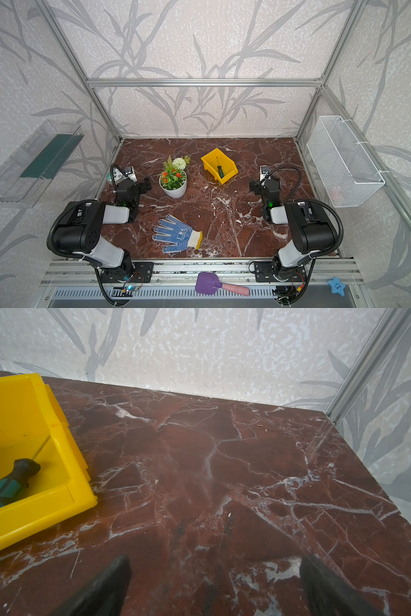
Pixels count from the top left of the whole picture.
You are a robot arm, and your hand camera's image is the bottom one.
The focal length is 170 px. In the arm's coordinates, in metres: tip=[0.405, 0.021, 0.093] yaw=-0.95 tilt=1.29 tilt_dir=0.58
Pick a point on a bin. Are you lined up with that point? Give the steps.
Bin: pixel (26, 513)
Where the gripper would land if lowered vertically: (204, 599)
Offset right in the picture ≈ -0.157 m
Offset up in the picture ≈ 0.043 m
Picture right, in the arm's axes = (cos(yaw), sin(yaw)) = (cos(-0.95), sin(-0.95)) = (0.582, -0.813)
Picture up, in the arm's axes = (-sin(yaw), cos(yaw)) = (0.813, 0.582)
Move = offset right × picture right + offset up × picture up = -0.157 × (0.582, -0.813) + 0.043 × (0.813, 0.582) = (-0.056, 0.153) m
Goal = tip + move = (0.405, 0.021) + (-0.056, 0.153) = (0.349, 0.174) m
Distance to move = √((-0.056)² + 0.153²) = 0.163 m
Lined up (within 0.02 m)? 0.163 ≥ 0.02, so no
